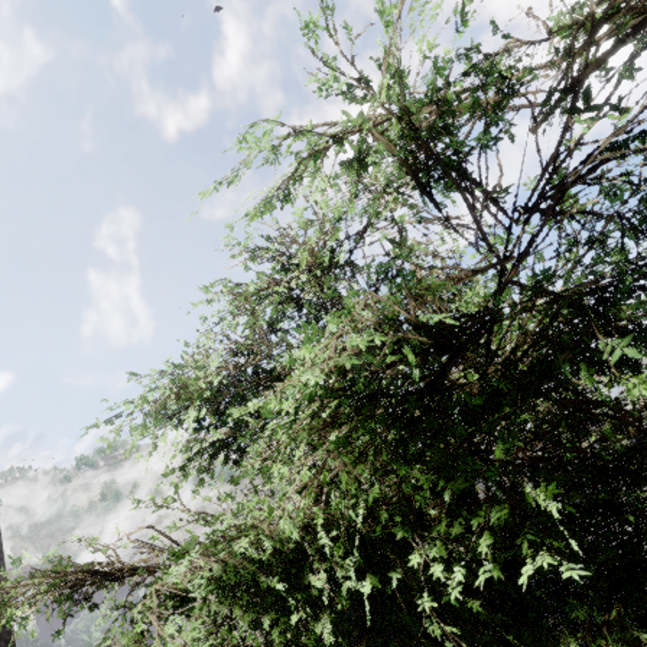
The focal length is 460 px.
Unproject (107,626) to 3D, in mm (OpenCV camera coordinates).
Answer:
(-36626, 51418, 70278)

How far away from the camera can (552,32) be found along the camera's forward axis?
1.94m

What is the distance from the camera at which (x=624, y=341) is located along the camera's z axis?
5.72 ft

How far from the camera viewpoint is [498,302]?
85.7 inches

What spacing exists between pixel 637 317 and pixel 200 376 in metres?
3.28

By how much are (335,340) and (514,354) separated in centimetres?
129

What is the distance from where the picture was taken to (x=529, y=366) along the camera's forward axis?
2609mm

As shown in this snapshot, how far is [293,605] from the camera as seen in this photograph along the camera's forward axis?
115 inches

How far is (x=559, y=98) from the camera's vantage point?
200cm

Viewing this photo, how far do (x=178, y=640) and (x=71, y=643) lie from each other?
205 feet

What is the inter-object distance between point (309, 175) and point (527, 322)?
1636mm

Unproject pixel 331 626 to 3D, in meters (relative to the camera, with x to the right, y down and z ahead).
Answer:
(0.05, 1.90, 2.73)

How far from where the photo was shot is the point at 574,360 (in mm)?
2685

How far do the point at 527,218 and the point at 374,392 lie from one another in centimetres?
102

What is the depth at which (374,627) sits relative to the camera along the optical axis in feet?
9.94

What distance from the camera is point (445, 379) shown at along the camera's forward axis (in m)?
2.55

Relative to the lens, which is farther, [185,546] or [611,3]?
[185,546]

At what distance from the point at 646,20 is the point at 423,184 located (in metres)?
0.80

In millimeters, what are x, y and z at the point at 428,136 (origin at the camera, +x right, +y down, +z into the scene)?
(352, -637, 1731)
